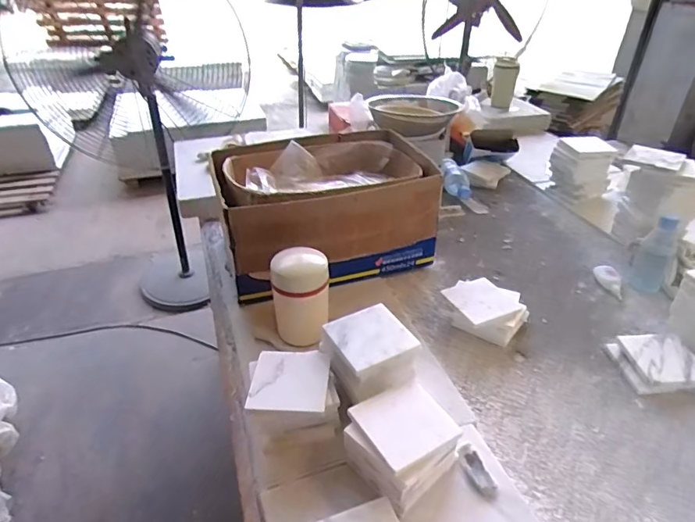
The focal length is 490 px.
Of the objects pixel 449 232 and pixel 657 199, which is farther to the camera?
pixel 449 232

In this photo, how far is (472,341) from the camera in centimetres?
84.5

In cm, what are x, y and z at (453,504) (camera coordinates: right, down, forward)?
(13.0, 29.9, 59.6)

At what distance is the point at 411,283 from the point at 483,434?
14.38 inches

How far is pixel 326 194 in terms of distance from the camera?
0.864 meters

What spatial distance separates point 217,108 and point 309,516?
6.023 feet

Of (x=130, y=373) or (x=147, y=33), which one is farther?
(x=130, y=373)

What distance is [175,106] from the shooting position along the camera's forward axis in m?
1.832

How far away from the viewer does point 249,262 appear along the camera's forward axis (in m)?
0.876

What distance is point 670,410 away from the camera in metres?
0.726

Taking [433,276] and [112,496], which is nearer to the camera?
[433,276]

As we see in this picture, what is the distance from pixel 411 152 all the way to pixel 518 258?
1.080 ft

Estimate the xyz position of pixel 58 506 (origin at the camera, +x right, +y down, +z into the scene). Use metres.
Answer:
(-0.873, 0.741, 1.465)

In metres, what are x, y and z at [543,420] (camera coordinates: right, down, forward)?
(0.287, 0.232, 0.710)

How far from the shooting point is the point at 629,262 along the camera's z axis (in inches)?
39.84

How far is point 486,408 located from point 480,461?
0.103 metres

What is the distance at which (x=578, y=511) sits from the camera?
1.975 ft

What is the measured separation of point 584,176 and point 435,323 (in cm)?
63.1

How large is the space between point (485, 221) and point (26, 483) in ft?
5.241

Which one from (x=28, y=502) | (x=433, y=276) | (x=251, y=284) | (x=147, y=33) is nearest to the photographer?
(x=251, y=284)

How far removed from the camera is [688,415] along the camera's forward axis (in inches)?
28.34

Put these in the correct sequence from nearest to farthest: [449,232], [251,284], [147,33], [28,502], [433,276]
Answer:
[251,284] < [433,276] < [449,232] < [28,502] < [147,33]

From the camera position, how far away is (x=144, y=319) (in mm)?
2188
